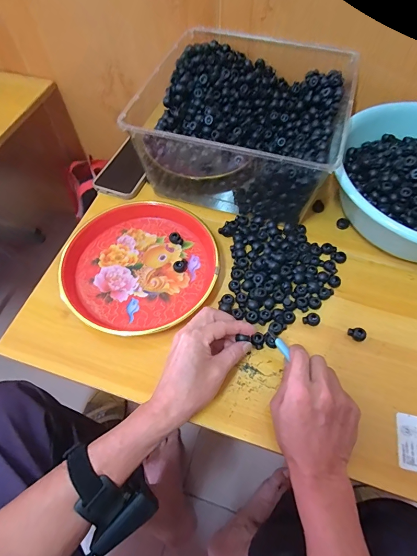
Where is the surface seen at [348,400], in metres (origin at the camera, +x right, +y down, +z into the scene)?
(0.147, 0.128, 0.354)

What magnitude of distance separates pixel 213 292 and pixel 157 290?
8.0cm

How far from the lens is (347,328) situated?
1.457 feet

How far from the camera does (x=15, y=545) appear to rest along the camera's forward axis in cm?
27.2

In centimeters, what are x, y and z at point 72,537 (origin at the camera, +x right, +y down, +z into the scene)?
(-12.0, 22.9, 29.7)

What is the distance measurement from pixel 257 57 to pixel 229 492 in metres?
0.883

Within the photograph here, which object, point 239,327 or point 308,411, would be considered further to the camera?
point 239,327

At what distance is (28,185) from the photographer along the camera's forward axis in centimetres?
89.5

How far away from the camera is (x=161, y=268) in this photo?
49.5 cm

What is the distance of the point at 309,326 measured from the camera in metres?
0.453

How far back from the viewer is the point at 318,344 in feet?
1.444

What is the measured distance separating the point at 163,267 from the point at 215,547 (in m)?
0.567

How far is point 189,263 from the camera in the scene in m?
0.496

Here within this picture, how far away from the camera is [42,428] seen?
0.493 m

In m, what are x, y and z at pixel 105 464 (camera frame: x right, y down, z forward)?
(-0.099, 0.178, 0.322)

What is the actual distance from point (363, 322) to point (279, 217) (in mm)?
194

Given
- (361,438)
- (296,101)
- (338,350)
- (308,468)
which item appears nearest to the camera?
(308,468)

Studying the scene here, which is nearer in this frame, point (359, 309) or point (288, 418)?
point (288, 418)

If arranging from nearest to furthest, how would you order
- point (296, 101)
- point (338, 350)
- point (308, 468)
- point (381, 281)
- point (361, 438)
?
point (308, 468) → point (361, 438) → point (338, 350) → point (381, 281) → point (296, 101)

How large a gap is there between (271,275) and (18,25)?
67.0 cm

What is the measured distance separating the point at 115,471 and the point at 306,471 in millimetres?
187

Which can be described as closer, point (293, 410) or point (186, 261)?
point (293, 410)

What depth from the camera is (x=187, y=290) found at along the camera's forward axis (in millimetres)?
477
